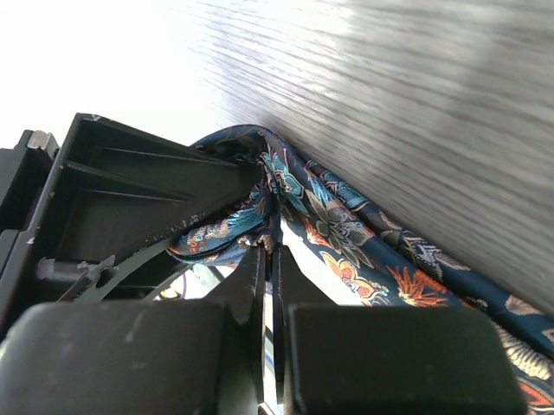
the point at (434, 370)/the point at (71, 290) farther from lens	the point at (71, 290)
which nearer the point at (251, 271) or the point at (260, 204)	the point at (251, 271)
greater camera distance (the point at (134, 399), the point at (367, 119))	the point at (367, 119)
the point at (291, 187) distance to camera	14 cm
